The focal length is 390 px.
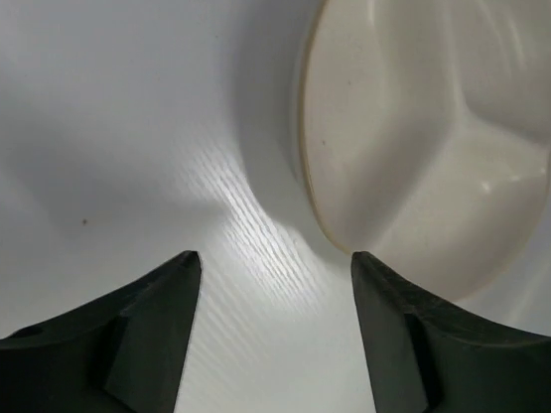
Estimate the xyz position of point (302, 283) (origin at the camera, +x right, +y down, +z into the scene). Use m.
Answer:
(0.015, 0.044, 0.222)

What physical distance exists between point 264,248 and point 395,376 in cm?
12.6

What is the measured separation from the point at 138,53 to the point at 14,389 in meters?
0.148

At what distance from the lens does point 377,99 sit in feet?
0.646

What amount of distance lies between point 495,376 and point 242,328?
0.565 ft

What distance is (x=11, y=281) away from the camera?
159 mm

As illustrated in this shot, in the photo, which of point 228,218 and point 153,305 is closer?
point 153,305

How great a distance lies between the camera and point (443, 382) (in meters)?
0.061

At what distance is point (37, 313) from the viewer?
164 millimetres

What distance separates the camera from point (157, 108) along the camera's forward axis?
0.175 metres

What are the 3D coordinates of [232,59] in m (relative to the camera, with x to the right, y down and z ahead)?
(-0.020, -0.070, 0.187)

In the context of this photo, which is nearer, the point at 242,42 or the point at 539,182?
the point at 242,42

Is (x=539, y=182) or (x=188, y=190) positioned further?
(x=539, y=182)

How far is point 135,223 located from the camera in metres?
0.177

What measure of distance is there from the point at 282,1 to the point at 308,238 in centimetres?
12.4

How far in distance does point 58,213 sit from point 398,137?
6.52 inches

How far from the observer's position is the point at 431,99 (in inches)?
8.05

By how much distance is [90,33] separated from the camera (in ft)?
0.526

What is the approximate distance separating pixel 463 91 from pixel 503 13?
5.7cm

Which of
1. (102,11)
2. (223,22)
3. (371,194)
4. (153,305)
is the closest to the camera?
(153,305)

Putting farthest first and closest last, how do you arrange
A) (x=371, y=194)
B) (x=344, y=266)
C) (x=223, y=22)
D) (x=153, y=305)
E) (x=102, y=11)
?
1. (x=344, y=266)
2. (x=371, y=194)
3. (x=223, y=22)
4. (x=102, y=11)
5. (x=153, y=305)

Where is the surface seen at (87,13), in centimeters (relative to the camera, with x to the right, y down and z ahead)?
(-7.5, -7.7, 15.9)

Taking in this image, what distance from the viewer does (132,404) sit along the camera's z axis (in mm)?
87
